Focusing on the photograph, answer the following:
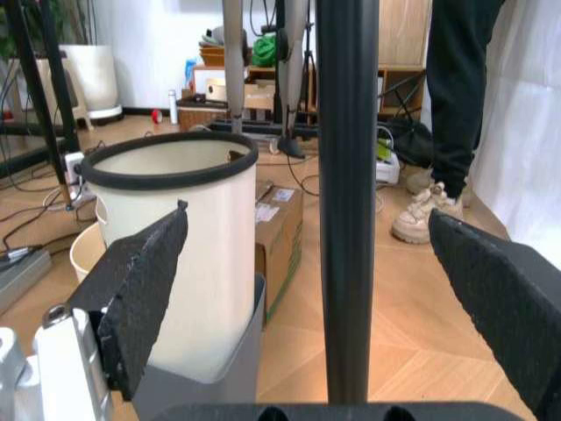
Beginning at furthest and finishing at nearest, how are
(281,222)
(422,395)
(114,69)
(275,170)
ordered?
(114,69)
(275,170)
(281,222)
(422,395)

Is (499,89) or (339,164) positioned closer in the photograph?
(339,164)

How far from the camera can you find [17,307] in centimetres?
79.9

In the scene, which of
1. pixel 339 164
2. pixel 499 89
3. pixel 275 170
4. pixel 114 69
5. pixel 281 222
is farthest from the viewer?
pixel 114 69

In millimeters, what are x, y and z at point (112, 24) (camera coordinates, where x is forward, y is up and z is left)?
(2606, 1296, 1553)

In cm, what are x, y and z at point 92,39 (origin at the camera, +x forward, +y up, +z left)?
(260.8, 120.0, 174.3)

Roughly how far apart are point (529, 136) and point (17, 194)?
2155 millimetres

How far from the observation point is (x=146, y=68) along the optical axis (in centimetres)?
265.9

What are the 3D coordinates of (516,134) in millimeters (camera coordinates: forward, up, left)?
(977, 199, -824)

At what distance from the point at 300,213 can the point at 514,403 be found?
23.54 inches

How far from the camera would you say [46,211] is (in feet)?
4.066

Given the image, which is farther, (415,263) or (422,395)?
(415,263)

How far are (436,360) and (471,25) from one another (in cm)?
78.2

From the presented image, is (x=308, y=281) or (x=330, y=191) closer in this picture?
(x=330, y=191)

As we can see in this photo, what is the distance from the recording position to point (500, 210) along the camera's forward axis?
1.037 m

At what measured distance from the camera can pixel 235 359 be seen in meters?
0.379

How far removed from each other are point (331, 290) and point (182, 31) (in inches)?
107.29

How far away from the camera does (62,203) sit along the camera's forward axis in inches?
51.30

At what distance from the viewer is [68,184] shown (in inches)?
49.41

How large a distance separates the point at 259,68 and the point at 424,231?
1.635m

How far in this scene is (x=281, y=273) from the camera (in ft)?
2.586

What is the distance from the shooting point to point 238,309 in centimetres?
39.0

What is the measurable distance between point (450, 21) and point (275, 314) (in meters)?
0.901
